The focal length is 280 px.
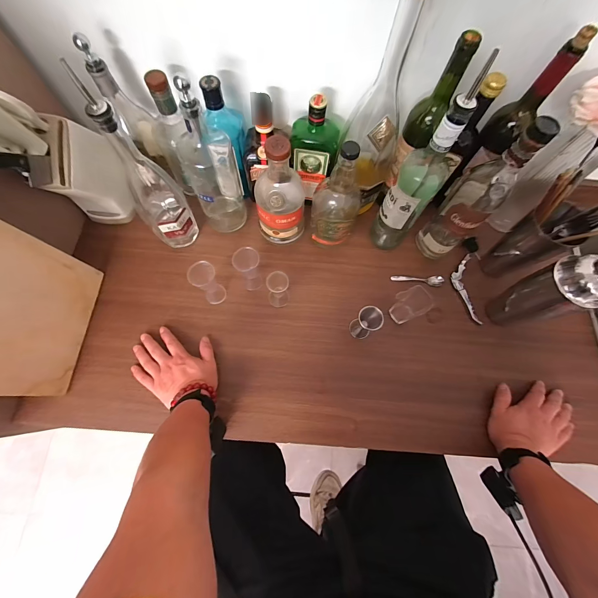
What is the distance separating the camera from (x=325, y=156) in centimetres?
51.5

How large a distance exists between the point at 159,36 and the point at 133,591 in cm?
66.8

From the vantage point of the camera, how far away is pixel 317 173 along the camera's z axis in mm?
558

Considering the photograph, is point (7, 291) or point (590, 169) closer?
point (7, 291)

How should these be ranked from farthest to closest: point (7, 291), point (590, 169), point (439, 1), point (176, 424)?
point (590, 169)
point (7, 291)
point (439, 1)
point (176, 424)

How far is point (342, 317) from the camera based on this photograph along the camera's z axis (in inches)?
22.24

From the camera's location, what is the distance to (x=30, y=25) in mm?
428

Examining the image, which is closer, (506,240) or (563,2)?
(563,2)

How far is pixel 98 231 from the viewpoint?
1.972ft

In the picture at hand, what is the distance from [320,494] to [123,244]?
0.852 meters

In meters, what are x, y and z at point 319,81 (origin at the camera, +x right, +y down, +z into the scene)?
(0.036, -0.387, 0.496)

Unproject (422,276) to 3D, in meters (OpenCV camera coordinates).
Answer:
(0.268, -0.048, 0.606)

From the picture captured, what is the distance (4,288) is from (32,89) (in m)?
0.347

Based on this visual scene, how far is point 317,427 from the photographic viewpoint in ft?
1.647

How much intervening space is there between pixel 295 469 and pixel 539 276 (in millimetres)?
1075

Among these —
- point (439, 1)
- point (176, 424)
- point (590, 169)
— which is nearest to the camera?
point (176, 424)

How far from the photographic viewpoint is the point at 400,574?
43.8 cm

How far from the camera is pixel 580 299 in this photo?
1.321 feet

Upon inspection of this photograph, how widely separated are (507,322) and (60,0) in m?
0.918

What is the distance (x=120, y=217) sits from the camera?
595 mm

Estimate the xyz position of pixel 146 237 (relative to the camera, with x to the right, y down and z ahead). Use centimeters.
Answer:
(-33.0, -13.3, 60.4)

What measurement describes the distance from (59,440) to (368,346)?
52.23 inches

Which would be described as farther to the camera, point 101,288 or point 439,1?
point 101,288
